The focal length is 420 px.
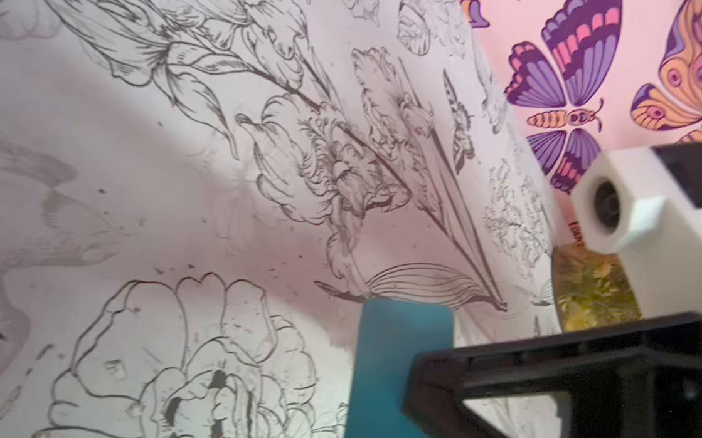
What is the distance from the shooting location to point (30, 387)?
0.127 meters

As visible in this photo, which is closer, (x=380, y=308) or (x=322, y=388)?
(x=380, y=308)

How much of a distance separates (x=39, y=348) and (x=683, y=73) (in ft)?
2.208

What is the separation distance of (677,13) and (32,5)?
23.13 inches

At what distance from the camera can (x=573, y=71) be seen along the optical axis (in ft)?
1.765

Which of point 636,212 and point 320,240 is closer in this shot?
point 636,212

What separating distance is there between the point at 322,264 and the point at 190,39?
4.37 inches

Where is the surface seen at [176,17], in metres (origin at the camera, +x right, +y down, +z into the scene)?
(-0.070, -0.077, 0.187)

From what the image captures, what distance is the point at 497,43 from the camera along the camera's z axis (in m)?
0.533

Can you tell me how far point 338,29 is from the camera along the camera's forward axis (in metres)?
0.276

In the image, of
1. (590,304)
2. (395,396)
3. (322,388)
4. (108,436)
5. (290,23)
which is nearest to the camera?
(395,396)

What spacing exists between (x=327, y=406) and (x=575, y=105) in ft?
1.816

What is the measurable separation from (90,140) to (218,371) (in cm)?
8.8

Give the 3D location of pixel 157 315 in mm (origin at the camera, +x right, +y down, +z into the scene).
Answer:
(-66, 32, 156)

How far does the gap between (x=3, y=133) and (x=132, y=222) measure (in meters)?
0.040

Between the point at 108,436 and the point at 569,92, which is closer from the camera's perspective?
the point at 108,436

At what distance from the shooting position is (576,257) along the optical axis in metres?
0.579

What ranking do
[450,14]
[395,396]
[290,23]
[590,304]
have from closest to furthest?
[395,396]
[290,23]
[450,14]
[590,304]

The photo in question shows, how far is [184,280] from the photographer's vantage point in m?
0.166

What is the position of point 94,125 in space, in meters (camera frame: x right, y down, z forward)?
(-0.084, -0.029, 0.154)

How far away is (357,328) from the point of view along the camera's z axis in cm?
23.4

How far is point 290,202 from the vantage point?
214 mm

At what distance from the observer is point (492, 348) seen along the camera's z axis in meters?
0.113
